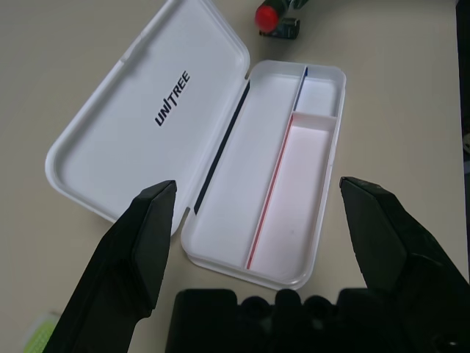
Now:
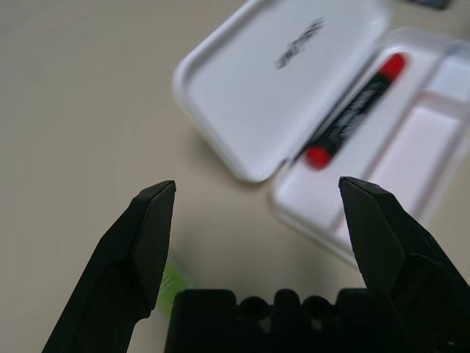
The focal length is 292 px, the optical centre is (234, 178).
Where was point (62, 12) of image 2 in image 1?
out of view
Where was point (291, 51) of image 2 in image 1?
[166, 107]
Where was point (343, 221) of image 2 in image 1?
[255, 251]
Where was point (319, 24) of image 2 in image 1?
[186, 77]
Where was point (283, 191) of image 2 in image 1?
[194, 238]
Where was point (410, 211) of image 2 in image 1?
[309, 223]
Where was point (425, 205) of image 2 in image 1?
[319, 214]
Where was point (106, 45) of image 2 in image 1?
out of view
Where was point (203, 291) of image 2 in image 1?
on the gripper
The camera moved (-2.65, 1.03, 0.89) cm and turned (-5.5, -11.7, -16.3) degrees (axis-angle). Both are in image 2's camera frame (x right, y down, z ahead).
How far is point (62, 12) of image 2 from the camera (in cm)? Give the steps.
In image 1: out of view, so can't triangulate
Depth ≈ 33.7 cm
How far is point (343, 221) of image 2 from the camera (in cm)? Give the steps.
In image 1: (255, 251)
Lens distortion: small
Corrected for the turn = (255, 251) rotated by (5.5, 11.7, 16.3) degrees = (297, 235)
Parallax in x = 297 - 343 = -46 px
Pixels from centre = 297 - 234 = 63 px
Depth = (focal length * move right - pixels from centre * move ahead) / parallax = (292 * (-2.65) - 63 * 0.89) / (-46) = (-773.8 - 56.07) / (-46) = -829.87 / (-46) = 18.0 cm
